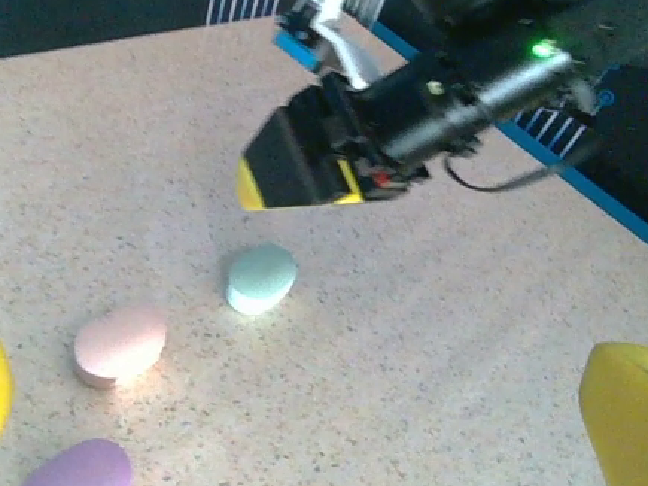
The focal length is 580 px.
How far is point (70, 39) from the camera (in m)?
0.615
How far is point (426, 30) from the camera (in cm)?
84.0
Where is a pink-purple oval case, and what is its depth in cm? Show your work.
Location: (85, 480)
Endpoints: (29, 477), (131, 477)
Size in pixels = 131 - 29 = 102 px
Physical size ~ 5.1 cm
Distance from the camera = focal length * physical size / size in pixels = 580 * 5.1 / 102 = 29.0 cm
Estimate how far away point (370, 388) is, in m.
0.414
